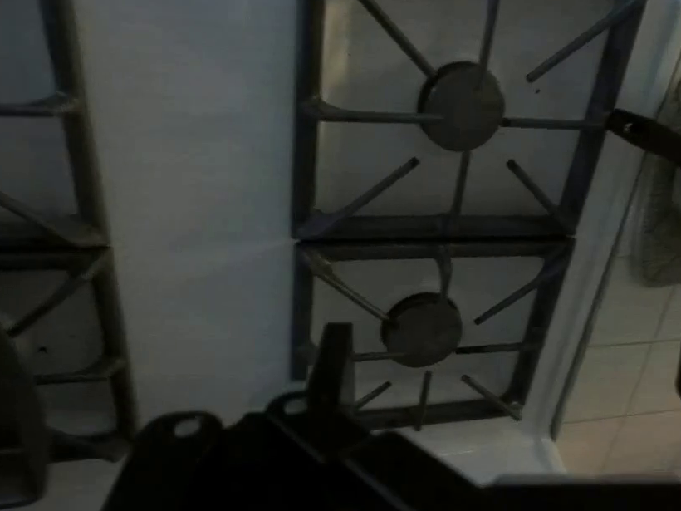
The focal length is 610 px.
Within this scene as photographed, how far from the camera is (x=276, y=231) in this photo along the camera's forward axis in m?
0.516

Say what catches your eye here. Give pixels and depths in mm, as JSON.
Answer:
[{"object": "grey mat", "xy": [663, 257], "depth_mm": 575}]

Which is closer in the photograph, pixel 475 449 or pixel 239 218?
pixel 239 218

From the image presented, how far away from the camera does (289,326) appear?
56.7cm

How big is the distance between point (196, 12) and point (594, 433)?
0.608 meters

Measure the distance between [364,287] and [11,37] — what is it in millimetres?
319

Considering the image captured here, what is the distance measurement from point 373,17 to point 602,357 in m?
0.428

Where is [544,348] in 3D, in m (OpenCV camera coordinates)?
(0.217, 0.099, 0.628)

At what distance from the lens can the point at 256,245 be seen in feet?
1.706

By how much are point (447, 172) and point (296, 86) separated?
0.143 metres

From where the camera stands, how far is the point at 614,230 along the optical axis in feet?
1.844

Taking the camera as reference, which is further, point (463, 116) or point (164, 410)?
point (164, 410)

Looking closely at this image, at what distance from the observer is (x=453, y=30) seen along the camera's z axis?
0.449m

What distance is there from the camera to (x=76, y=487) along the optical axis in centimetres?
61.5

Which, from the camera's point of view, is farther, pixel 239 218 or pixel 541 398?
pixel 541 398

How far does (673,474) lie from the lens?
0.756m

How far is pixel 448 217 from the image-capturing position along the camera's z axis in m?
0.527

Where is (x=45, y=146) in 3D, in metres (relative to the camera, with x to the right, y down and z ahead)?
(-0.206, -0.076, 0.455)
